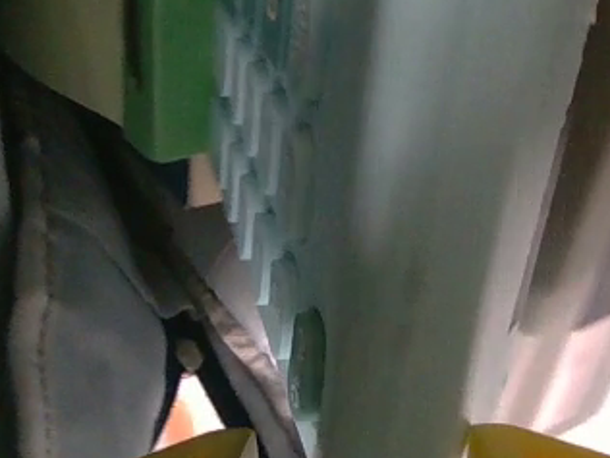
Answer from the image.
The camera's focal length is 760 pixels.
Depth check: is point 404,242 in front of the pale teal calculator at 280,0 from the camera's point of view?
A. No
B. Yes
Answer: B
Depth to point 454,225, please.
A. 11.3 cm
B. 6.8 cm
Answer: B
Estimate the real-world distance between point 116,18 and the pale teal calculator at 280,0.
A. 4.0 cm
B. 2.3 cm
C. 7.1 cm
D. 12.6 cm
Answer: C
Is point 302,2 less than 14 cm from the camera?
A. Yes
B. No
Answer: A
